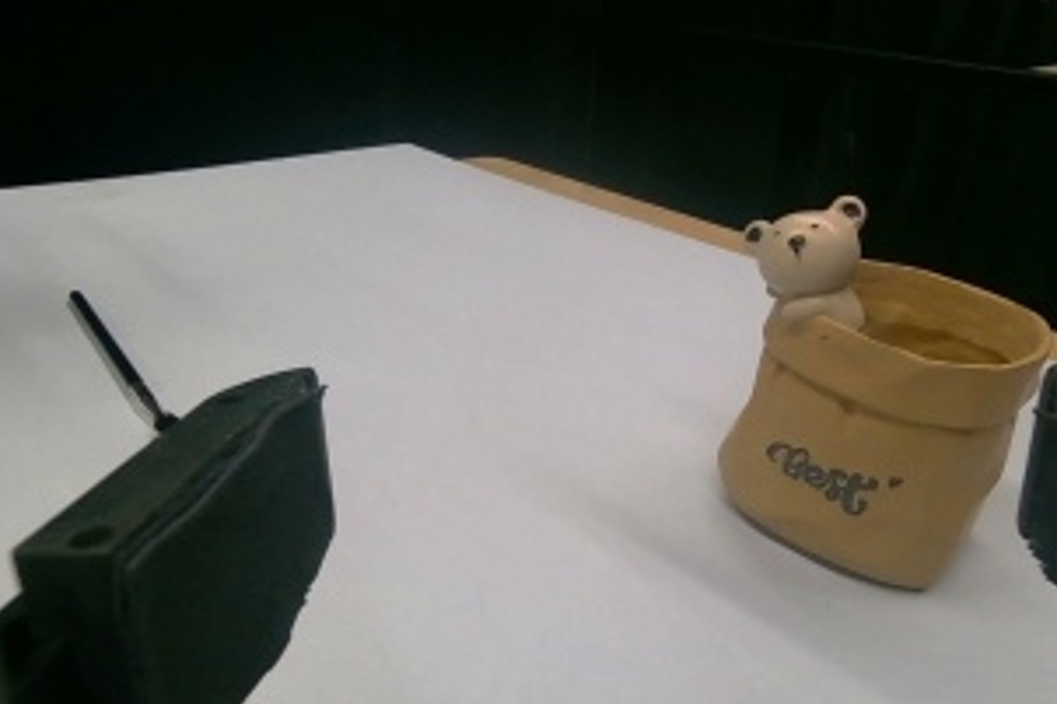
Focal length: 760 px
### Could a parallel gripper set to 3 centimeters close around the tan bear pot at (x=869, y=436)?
no

